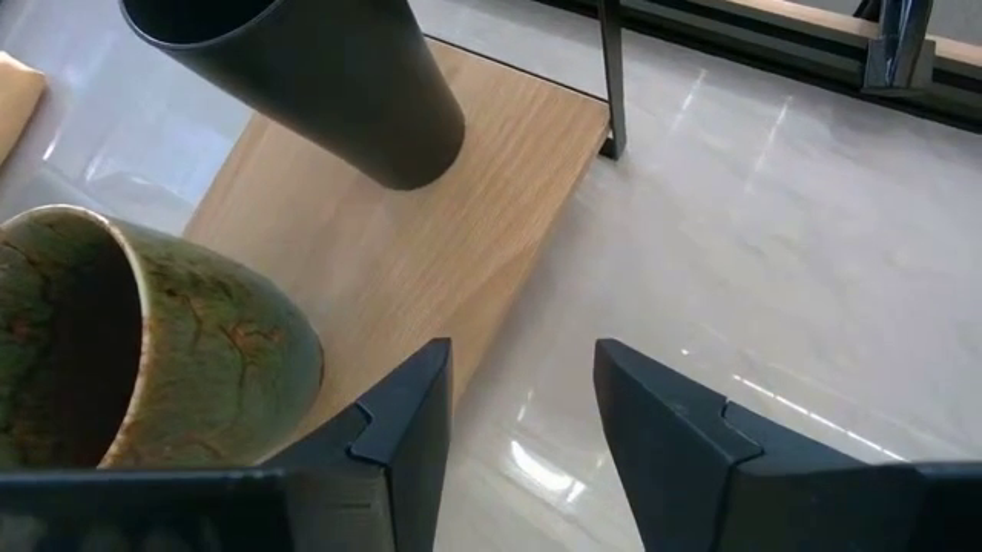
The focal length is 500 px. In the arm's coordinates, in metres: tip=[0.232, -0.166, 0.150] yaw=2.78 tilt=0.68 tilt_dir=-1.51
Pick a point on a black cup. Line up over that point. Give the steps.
Black cup: at (307, 77)
Spot straight below the gripper: (606, 386)
Error right in the image ~ -0.073 m
Error up in the image ~ 0.091 m
Image right, in the arm's axes = (cos(yaw), sin(yaw)) = (cos(2.78), sin(2.78)) = (-0.935, 0.354)
Image up, in the arm's axes = (-sin(yaw), cos(yaw)) = (-0.354, -0.935)
Move = error right * image right + error up * image up = -0.073 * (-0.935, 0.354) + 0.091 * (-0.354, -0.935) = (0.036, -0.111) m
Target = tip + move = (0.232, -0.166) + (0.036, -0.111) = (0.268, -0.277) m
Length of the move = sqrt(0.036**2 + (-0.111)**2) = 0.117 m
Lined up before the move (within 0.02 m)? 0.117 >= 0.02, so no
